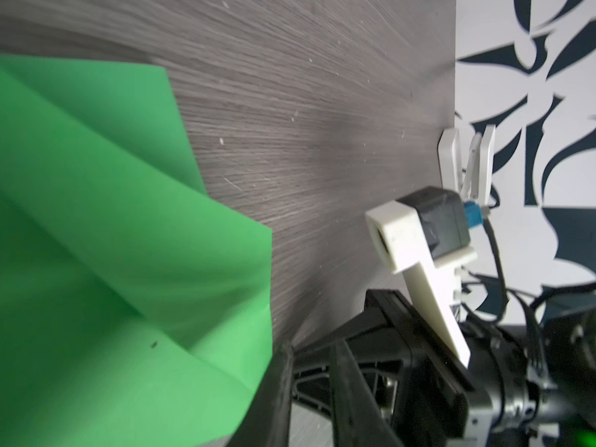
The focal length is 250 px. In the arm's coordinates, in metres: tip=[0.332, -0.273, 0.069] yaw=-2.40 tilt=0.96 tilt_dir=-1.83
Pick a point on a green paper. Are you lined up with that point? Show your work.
Green paper: pixel (108, 320)
Where the gripper would land if lowered vertically: (223, 318)
Offset right in the image ≈ -0.048 m
Offset up in the image ≈ 0.014 m
Image right, in the arm's axes = (cos(yaw), sin(yaw)) = (cos(-2.40), sin(-2.40)) = (-0.737, -0.675)
Image up, in the arm's axes = (-sin(yaw), cos(yaw)) = (0.675, -0.737)
Move = offset right · image right + offset up · image up = -0.048 · (-0.737, -0.675) + 0.014 · (0.675, -0.737) = (0.045, 0.022) m
Goal = tip + move = (0.332, -0.273) + (0.045, 0.022) = (0.377, -0.251) m
Distance to move = √(0.045² + 0.022²) = 0.050 m
Lined up (within 0.02 m)? 0.050 ≥ 0.02, so no
